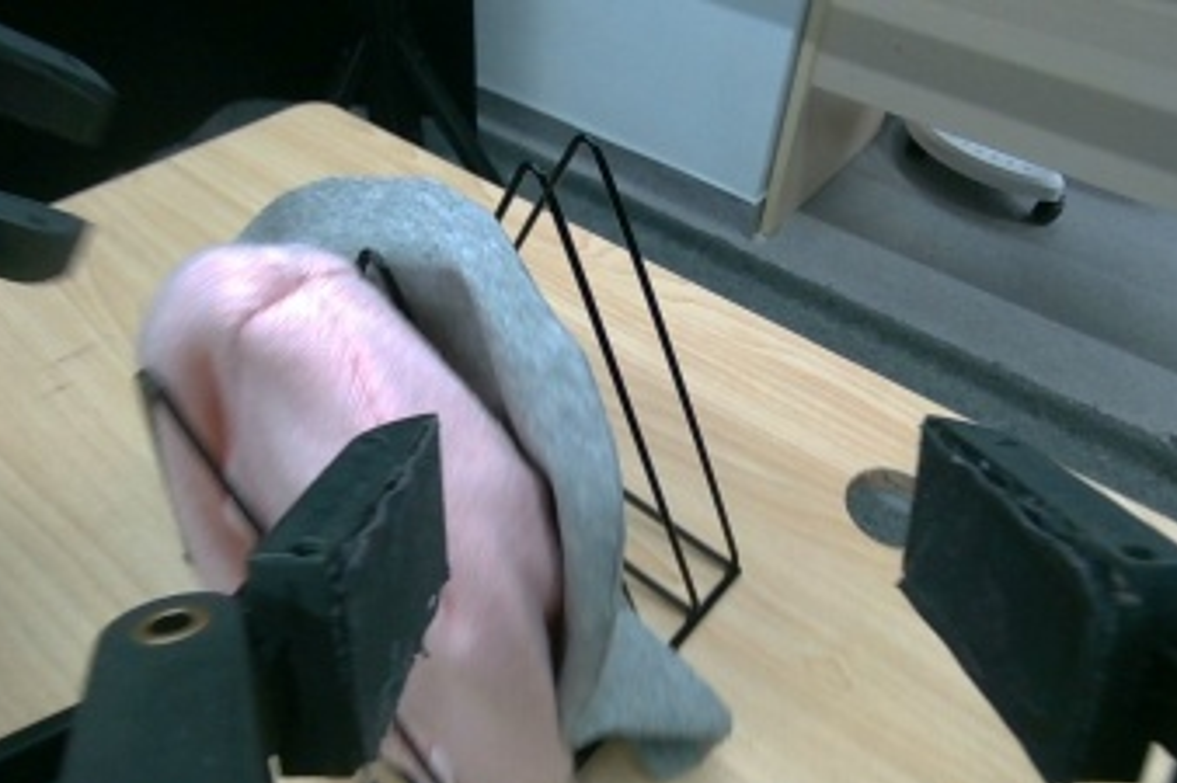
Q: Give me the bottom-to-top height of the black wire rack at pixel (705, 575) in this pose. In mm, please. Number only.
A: 26
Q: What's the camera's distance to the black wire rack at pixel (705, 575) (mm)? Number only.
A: 345
